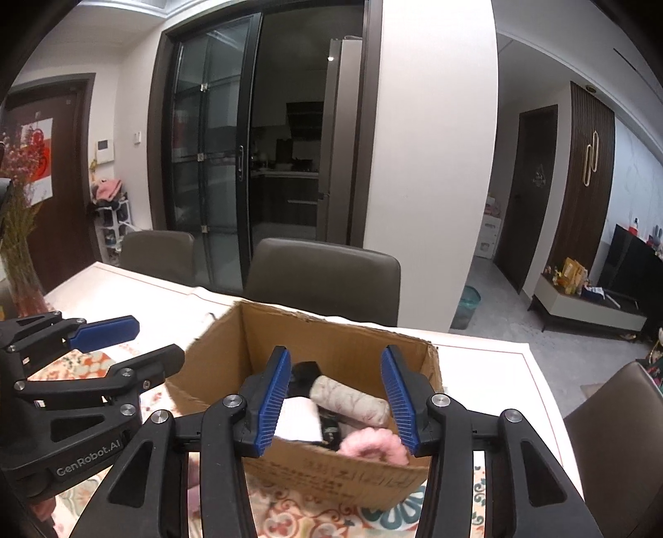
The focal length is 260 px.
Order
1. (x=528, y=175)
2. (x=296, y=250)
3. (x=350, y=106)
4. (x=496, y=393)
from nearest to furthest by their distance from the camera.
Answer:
(x=496, y=393) < (x=296, y=250) < (x=350, y=106) < (x=528, y=175)

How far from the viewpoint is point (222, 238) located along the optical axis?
163.2cm

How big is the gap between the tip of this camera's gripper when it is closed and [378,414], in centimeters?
15.3

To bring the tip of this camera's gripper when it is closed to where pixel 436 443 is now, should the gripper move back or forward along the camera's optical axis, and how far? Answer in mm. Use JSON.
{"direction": "back", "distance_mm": 65}

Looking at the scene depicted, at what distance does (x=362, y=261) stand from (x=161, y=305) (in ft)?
1.62

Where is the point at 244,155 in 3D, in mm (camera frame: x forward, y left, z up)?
(1289, 532, 756)

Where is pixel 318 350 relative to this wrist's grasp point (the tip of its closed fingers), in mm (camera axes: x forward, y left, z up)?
(163, 21, -40)

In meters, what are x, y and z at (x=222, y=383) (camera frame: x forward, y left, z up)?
(0.277, 0.140, -0.121)

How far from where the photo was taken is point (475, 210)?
3.583 ft

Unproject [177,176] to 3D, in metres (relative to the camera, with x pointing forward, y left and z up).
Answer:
(1.460, 1.136, 0.778)

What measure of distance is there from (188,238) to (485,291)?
8.246ft

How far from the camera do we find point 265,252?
0.61 meters

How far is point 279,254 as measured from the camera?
23.98 inches

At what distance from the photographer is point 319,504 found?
0.21 metres

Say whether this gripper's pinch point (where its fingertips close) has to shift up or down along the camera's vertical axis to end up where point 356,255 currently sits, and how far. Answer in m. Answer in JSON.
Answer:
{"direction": "up", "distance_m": 0.105}

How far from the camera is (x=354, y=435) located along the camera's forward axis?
21.7cm

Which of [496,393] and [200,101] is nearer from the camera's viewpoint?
[496,393]

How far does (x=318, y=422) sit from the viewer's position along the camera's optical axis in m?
0.25

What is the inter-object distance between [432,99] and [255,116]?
118.48 inches

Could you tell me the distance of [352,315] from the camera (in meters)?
0.58

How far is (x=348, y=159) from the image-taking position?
1229 millimetres

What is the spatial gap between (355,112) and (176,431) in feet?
4.59

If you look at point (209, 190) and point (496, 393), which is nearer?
point (496, 393)

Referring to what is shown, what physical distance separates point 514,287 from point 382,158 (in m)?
2.28

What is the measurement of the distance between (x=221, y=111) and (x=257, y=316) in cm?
154.9

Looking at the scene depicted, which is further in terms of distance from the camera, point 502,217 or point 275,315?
point 502,217

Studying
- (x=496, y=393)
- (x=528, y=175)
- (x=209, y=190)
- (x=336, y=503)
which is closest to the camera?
(x=336, y=503)
